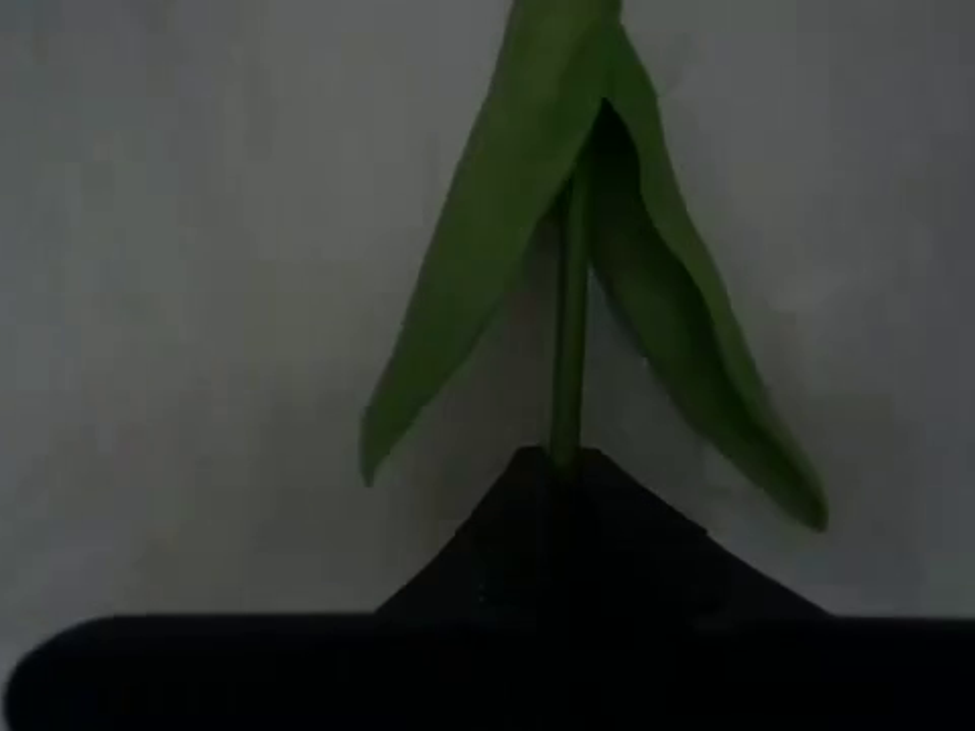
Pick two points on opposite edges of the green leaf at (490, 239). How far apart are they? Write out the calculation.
Real span: about 1.5 cm
Endpoints: (439, 221), (525, 252)
Apparent span = sqrt((525 - 439)^2 + (252 - 221)^2) = 91 px
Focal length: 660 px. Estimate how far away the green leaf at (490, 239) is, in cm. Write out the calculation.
Distance = focal length * real span / apparent span = 660 * 1.5 / 91 = 10.9 cm
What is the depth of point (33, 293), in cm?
11.8
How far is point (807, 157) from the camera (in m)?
0.11
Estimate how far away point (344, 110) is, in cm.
11.1
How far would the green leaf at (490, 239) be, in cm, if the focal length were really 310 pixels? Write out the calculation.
Distance = focal length * real span / apparent span = 310 * 1.5 / 91 = 5.1 cm
